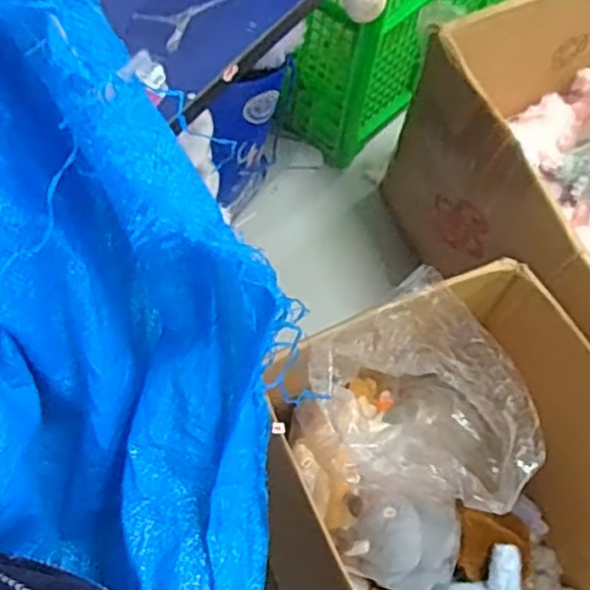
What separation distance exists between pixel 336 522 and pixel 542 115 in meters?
0.66

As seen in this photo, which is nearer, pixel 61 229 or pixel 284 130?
pixel 61 229

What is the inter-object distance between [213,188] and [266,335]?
1.218 feet

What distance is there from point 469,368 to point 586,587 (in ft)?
1.09

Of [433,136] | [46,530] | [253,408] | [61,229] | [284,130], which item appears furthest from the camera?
[284,130]

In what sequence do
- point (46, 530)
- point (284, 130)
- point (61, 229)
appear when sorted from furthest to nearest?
point (284, 130) > point (46, 530) > point (61, 229)

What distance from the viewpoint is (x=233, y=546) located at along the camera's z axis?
0.37 m

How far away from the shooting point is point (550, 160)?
1.02 metres

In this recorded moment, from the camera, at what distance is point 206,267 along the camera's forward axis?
14.17 inches

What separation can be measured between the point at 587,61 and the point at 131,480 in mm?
920

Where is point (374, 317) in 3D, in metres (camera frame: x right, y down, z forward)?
(0.071, 0.025, 0.638)

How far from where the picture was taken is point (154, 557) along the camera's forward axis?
0.36m

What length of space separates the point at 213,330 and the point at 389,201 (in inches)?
28.29

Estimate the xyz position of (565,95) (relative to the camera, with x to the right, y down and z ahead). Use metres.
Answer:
(0.373, -0.267, 1.070)

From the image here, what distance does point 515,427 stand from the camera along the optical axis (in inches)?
24.39

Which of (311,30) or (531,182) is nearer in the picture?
(531,182)

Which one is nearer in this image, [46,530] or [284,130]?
[46,530]

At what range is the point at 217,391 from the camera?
0.38 m

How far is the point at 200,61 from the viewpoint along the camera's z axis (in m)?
0.45

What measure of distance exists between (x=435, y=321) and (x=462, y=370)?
2.09 inches

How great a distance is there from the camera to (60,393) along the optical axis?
37.4cm

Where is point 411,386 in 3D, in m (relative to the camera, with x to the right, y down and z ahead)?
(0.131, 0.110, 0.786)

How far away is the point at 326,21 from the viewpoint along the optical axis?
3.063 ft
